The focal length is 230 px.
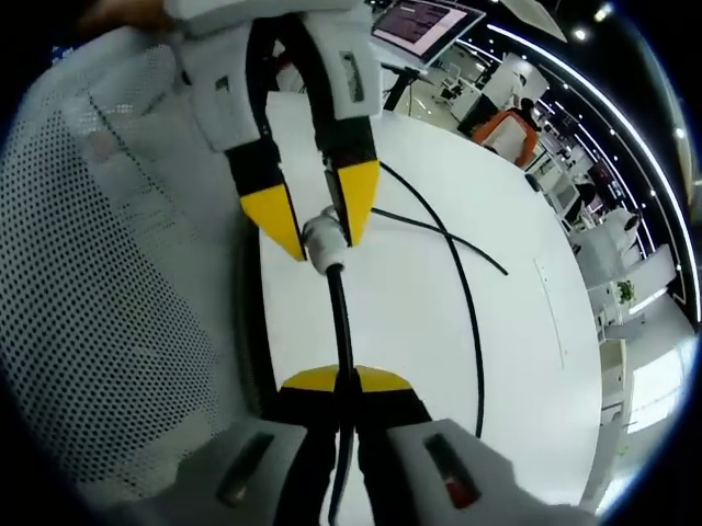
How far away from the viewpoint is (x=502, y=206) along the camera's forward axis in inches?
18.46

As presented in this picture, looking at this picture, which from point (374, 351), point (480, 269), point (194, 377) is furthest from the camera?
point (480, 269)

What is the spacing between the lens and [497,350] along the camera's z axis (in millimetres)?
268

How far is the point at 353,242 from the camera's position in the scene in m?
0.124

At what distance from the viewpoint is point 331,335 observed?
20.3 cm

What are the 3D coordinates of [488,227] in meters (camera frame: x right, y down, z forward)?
(0.265, -0.073, 0.390)

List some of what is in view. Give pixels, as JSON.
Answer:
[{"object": "thin black cable", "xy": [337, 312]}]

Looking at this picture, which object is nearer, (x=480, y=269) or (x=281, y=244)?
(x=281, y=244)

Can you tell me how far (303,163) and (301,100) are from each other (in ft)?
0.714

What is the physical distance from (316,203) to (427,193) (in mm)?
195

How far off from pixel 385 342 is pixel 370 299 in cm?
4.6

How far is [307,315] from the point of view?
0.204 m

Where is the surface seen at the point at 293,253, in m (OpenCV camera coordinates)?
(-0.030, -0.006, 0.118)

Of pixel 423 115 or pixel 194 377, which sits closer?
pixel 194 377

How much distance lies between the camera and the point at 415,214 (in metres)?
0.318

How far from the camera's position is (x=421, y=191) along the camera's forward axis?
0.353 metres

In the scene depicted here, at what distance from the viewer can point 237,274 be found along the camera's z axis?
0.653ft

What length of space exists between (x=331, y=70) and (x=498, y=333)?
0.357 meters
